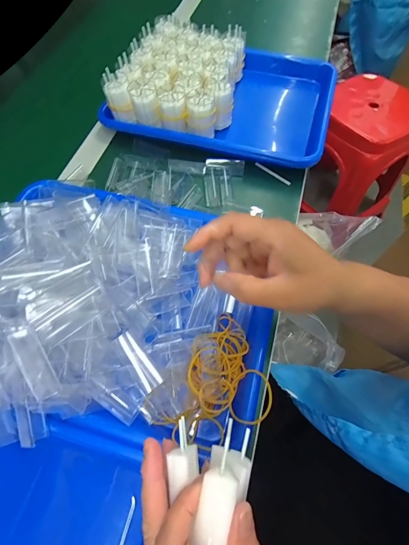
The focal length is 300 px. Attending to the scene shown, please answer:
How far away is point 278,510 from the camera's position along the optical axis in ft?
0.82

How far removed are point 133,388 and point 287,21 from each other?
1235 mm

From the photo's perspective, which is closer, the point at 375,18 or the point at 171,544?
the point at 171,544

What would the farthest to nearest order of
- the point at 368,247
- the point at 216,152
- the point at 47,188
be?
1. the point at 368,247
2. the point at 216,152
3. the point at 47,188

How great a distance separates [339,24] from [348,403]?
1.69 metres

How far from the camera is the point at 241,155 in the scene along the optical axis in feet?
1.38

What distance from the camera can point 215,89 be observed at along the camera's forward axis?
40.8 cm

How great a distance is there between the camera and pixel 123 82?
16.66 inches

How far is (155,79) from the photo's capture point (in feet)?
1.38

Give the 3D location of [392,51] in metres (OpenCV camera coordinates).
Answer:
(0.804, -0.947, 1.294)

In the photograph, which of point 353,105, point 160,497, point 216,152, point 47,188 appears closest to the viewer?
point 160,497

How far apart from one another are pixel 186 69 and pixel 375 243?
48.66 inches

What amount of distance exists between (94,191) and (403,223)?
51.97 inches

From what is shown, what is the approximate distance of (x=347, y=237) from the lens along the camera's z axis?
2.723 ft

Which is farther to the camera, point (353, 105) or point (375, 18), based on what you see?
point (375, 18)

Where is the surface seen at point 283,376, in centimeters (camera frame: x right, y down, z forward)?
(12.3, 16.2, 46.9)

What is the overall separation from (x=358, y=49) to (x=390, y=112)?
0.72m

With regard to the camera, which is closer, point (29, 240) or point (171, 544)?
point (171, 544)

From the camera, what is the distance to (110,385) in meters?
0.26

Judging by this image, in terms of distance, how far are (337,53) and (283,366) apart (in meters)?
1.61

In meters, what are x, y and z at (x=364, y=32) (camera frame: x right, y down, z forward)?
(0.697, -1.046, 1.318)

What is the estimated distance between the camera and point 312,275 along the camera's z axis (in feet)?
0.72

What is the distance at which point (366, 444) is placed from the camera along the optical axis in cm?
24.3
